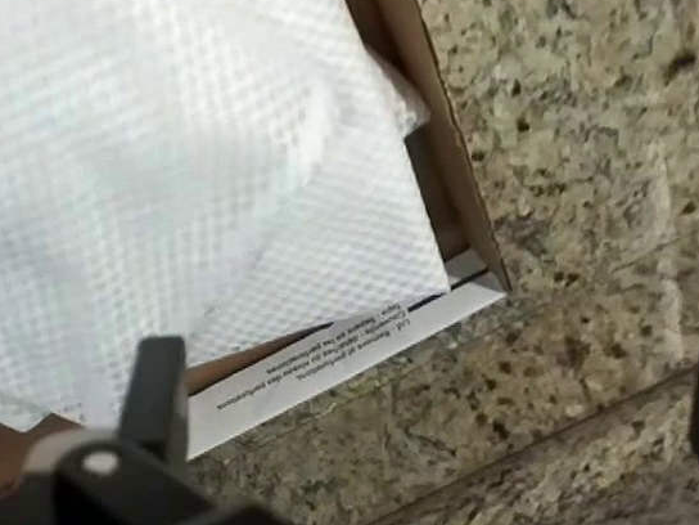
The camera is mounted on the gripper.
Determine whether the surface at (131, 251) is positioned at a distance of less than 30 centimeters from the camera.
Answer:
No.
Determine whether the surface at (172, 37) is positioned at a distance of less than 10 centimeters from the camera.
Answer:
No.
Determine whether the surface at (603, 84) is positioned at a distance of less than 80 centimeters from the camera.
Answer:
Yes.
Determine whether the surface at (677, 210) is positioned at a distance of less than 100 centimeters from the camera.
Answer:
Yes.
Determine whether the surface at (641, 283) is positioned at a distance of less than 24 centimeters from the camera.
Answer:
No.
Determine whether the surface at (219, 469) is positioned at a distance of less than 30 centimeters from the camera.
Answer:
No.
